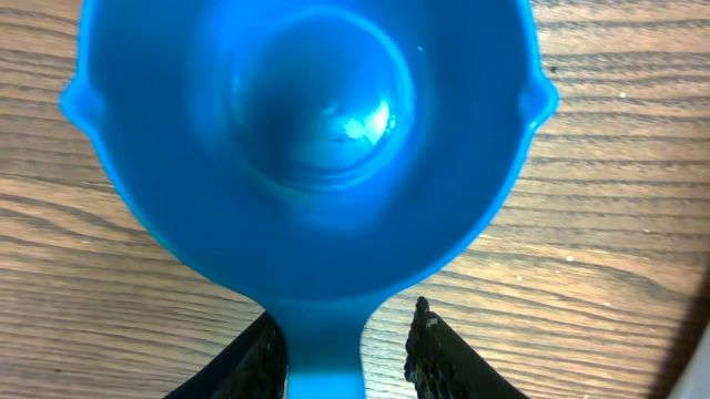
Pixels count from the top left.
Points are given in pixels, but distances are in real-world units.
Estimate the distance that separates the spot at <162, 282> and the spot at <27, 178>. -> 54 mm
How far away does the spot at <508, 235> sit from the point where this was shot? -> 127 mm
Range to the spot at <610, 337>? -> 140 mm
